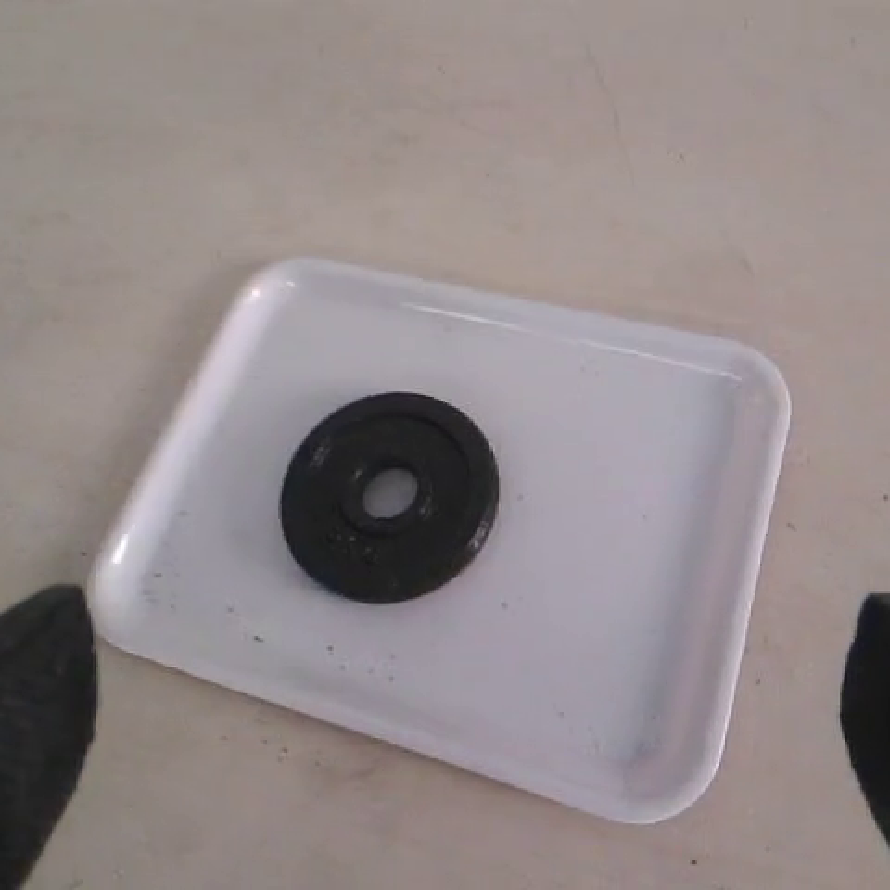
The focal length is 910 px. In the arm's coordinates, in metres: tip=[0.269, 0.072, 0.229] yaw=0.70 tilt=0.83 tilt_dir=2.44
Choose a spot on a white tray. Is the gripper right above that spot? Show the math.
White tray: pixel (566, 672)
Where the gripper would land: (592, 779)
Error right in the picture ~ -0.008 m
Error up in the picture ~ 0.037 m
Picture right, in the arm's axes = (cos(yaw), sin(yaw)) = (cos(0.70), sin(0.70)) = (0.765, 0.644)
Picture up, in the arm's axes = (-sin(yaw), cos(yaw)) = (-0.644, 0.765)
Move = error right * picture right + error up * picture up = -0.008 * (0.765, 0.644) + 0.037 * (-0.644, 0.765) = (-0.030, 0.023) m
Target = tip + move = (0.269, 0.072) + (-0.030, 0.023) = (0.239, 0.095) m
Length of the move = sqrt((-0.030)**2 + 0.023**2) = 0.038 m
Lined up (within 0.02 m)? 0.038 >= 0.02, so no
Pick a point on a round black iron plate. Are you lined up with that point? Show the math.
Round black iron plate: pixel (368, 557)
Where the gripper would land: (592, 779)
Error right in the picture ~ -0.084 m
Error up in the picture ~ 0.081 m
Picture right, in the arm's axes = (cos(yaw), sin(yaw)) = (cos(0.70), sin(0.70)) = (0.765, 0.644)
Picture up, in the arm's axes = (-sin(yaw), cos(yaw)) = (-0.644, 0.765)
Move = error right * picture right + error up * picture up = -0.084 * (0.765, 0.644) + 0.081 * (-0.644, 0.765) = (-0.116, 0.008) m
Target = tip + move = (0.269, 0.072) + (-0.116, 0.008) = (0.153, 0.080) m
Length of the move = sqrt((-0.116)**2 + 0.008**2) = 0.116 m
Lined up (within 0.02 m)? 0.116 >= 0.02, so no
